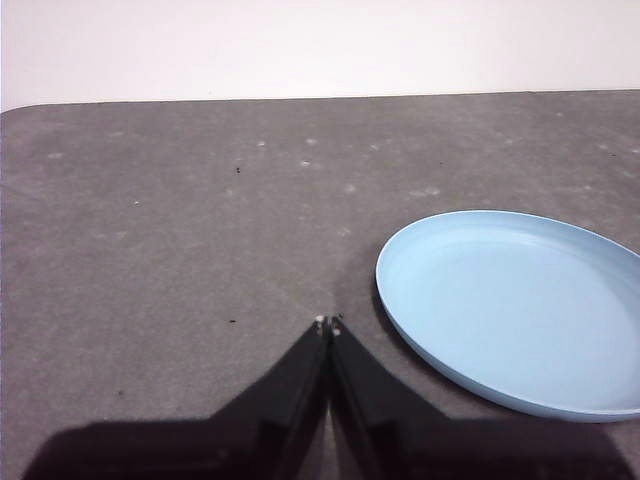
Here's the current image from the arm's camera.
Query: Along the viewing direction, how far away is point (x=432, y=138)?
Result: 0.602 m
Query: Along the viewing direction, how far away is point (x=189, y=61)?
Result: 0.688 m
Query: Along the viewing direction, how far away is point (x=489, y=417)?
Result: 0.243 m
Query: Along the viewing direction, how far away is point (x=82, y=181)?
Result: 0.469 m
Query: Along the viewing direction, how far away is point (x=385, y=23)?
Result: 0.705 m
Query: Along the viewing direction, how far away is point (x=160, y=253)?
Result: 0.365 m
